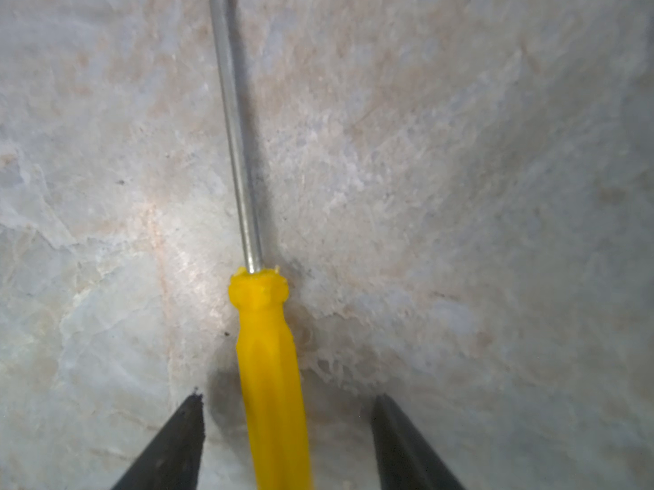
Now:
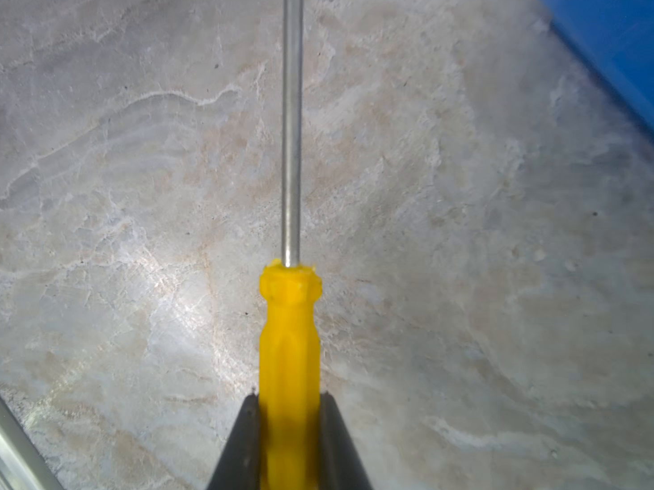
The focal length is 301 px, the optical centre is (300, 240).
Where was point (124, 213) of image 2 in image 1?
[1, 134]
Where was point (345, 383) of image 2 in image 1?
hidden
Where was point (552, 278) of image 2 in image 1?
out of view
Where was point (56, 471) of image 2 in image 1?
out of view
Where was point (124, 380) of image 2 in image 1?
[25, 419]
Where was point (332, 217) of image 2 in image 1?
[399, 170]
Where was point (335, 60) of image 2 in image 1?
out of view
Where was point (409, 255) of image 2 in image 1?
[541, 257]
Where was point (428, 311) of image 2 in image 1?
[557, 358]
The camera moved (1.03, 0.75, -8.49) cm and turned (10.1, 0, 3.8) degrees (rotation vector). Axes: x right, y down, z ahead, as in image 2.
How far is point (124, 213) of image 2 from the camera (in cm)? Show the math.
Same point in image 1: (1, 134)
Lens distortion: small
Corrected for the turn = (1, 134) rotated by (-10.1, 0, -3.8) degrees = (8, 210)
Parallax in x = 8 - 124 = -116 px
Pixels from centre = 8 - 300 = -292 px
Depth = (focal length × move right - pixels from centre × move ahead) / parallax = (301 × 1.03 - (-292) × (-8.49)) / (-116) = (310.03 - 2479.08) / (-116) = -2169.05 / (-116) = 18.7 cm
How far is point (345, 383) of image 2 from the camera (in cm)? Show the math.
Same point in image 1: hidden, so can't triangulate
Depth by eye ≈ 17.4 cm
